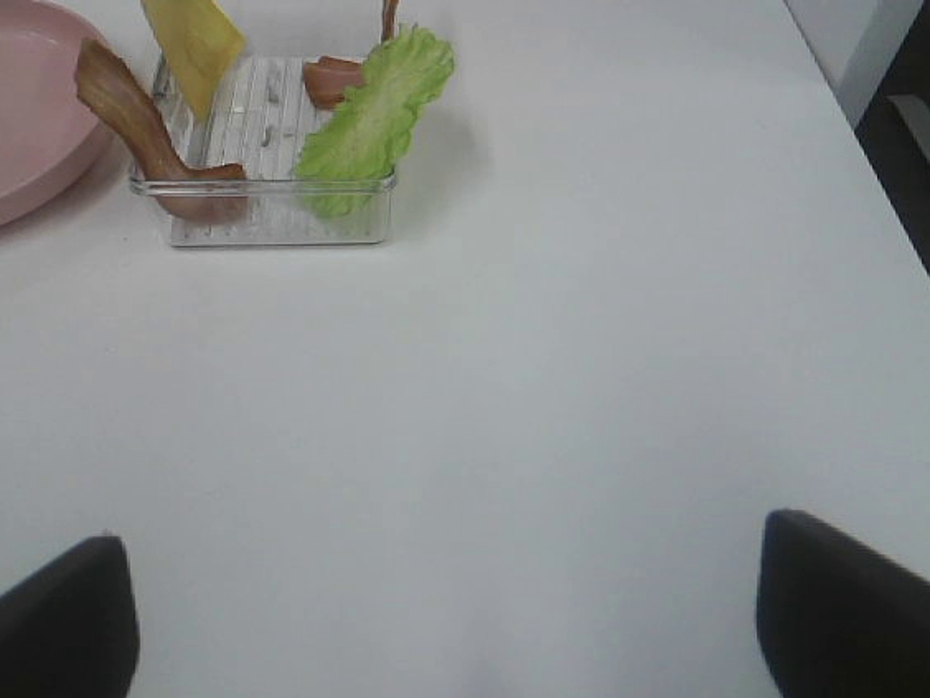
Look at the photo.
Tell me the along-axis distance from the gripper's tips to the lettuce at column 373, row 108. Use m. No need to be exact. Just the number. 0.36
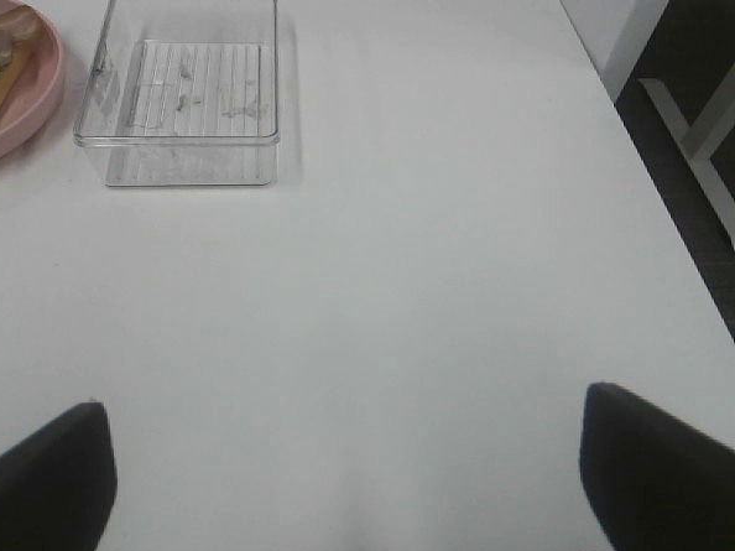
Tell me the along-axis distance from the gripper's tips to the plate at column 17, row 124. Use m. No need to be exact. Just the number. 0.34
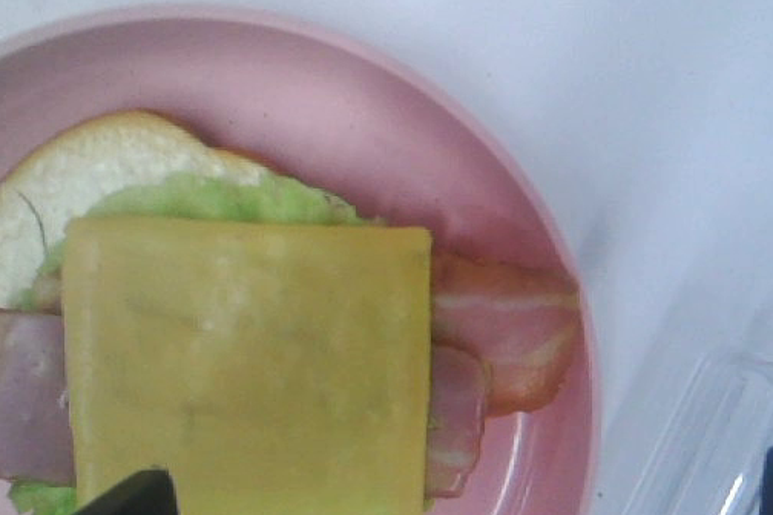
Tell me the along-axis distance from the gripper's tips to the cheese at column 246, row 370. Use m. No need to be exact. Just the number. 0.07
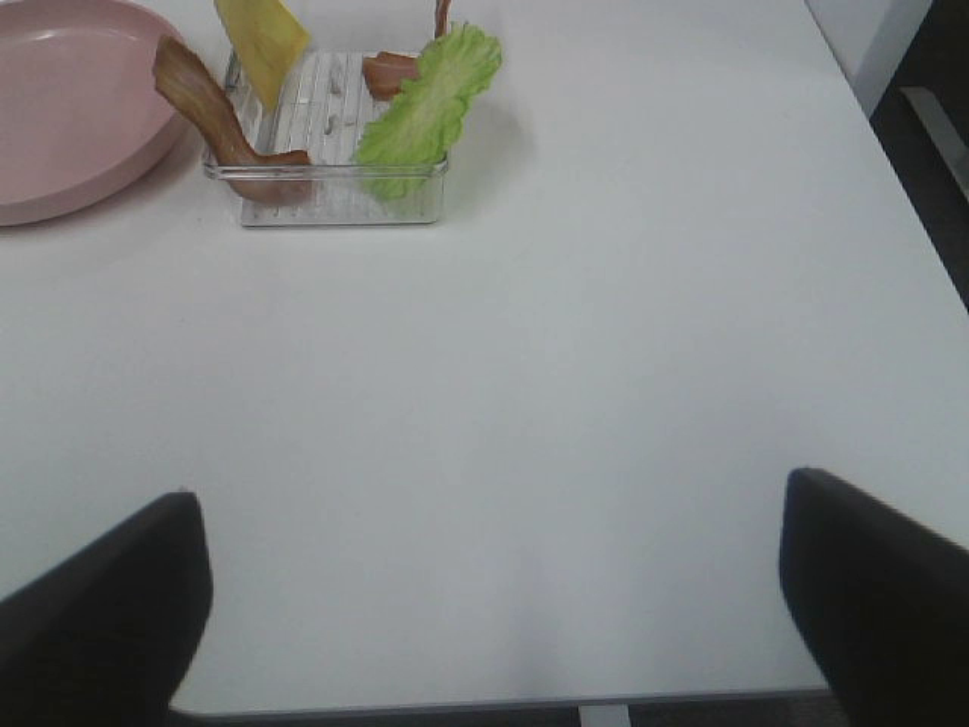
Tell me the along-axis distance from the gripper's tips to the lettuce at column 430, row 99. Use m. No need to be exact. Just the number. 0.36
